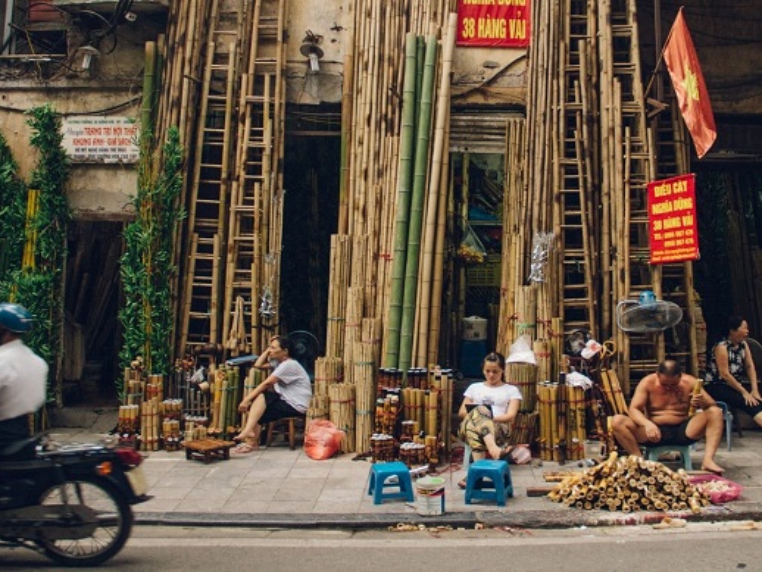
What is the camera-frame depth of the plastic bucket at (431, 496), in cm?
675.0
